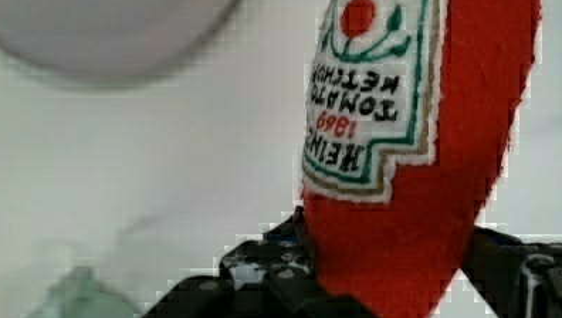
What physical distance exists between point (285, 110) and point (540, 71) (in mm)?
187

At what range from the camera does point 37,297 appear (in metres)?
0.31

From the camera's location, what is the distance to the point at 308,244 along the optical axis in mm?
131

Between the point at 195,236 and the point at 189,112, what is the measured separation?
9.1cm

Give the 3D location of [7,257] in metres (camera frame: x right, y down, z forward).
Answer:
(-0.190, 0.068, 0.311)

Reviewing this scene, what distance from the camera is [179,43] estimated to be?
0.33 m

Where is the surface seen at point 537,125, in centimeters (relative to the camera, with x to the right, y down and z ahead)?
(18.3, -2.4, 30.9)

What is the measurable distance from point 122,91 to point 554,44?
0.32 m

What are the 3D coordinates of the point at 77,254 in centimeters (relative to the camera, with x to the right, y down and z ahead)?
(-14.1, 6.7, 31.1)

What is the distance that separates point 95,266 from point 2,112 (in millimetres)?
131

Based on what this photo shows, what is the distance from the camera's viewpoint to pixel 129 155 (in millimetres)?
322

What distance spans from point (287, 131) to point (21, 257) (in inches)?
8.07

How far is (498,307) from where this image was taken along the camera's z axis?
13.4cm

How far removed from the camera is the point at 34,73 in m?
0.33

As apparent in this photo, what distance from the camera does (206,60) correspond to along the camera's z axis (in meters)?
0.33

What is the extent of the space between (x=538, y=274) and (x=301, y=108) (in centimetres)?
22.7

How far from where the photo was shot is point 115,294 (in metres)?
0.31

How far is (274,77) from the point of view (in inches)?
12.95
